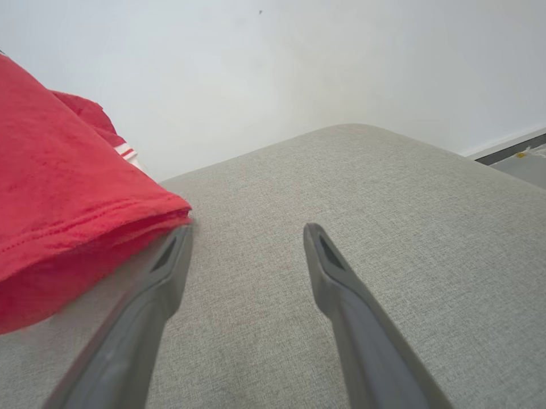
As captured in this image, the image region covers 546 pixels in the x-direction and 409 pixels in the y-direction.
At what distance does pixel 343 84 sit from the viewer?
0.637m

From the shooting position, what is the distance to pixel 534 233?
20.7 cm

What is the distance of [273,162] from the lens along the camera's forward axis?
0.404 metres

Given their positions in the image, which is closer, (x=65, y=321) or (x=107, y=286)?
(x=65, y=321)

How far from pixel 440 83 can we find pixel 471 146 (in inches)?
9.01

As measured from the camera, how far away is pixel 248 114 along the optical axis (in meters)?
0.609

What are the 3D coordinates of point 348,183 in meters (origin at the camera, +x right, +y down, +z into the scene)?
(0.083, -0.023, 0.309)

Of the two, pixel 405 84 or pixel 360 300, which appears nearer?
pixel 360 300

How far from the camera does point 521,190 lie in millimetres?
254

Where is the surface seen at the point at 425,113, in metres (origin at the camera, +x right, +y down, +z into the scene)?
(0.380, -0.225, 0.720)

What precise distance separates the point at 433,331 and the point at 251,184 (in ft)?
0.803

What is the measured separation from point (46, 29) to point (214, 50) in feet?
0.938

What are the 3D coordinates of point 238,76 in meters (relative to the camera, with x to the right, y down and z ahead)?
(-0.069, -0.257, 0.572)

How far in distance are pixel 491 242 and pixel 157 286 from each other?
0.234 metres

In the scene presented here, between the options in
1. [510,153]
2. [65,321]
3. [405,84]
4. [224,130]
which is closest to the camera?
[65,321]

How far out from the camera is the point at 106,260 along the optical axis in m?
0.239

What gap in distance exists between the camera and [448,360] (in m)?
0.145

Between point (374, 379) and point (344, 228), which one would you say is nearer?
point (374, 379)

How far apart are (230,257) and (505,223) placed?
8.80 inches

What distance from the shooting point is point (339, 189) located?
302 mm

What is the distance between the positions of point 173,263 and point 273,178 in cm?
27.2

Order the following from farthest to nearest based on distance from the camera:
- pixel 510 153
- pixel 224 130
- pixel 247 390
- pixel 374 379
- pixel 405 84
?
1. pixel 510 153
2. pixel 405 84
3. pixel 224 130
4. pixel 247 390
5. pixel 374 379

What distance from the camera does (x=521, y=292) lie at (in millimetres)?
171
